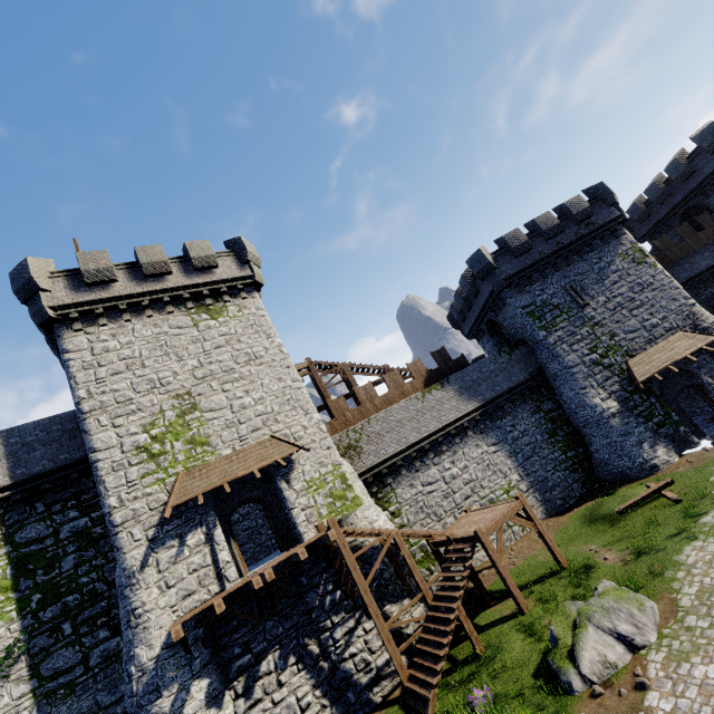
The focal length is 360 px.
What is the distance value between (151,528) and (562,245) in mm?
28644

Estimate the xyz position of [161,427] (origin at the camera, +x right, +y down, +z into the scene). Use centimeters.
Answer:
(-875, 317, 1596)

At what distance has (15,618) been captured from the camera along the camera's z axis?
13.6 m

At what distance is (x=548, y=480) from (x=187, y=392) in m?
21.4

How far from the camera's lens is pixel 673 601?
10.7 meters

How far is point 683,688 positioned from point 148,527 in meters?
16.7

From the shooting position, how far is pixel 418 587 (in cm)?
1474

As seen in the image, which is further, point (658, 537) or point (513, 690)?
point (658, 537)

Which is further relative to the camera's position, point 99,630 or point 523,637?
point 99,630

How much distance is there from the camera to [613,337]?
75.7 feet

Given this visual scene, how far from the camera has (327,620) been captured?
14422 millimetres

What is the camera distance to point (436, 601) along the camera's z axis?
14273 mm

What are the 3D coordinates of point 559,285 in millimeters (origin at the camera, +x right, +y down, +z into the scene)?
(13878, -4932, 24469)

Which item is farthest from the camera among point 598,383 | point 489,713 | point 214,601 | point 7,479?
point 598,383

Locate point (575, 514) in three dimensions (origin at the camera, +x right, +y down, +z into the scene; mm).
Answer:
(12228, 8851, 20016)

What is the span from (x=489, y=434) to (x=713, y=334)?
14701mm

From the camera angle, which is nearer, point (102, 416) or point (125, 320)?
point (102, 416)

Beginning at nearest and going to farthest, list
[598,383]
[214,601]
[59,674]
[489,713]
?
[489,713] → [214,601] → [59,674] → [598,383]

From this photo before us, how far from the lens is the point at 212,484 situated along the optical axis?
48.9 ft

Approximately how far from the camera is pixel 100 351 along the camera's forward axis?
1666 cm

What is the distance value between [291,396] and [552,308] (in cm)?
1821

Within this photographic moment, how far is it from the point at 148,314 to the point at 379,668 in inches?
740

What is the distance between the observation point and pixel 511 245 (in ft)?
80.6
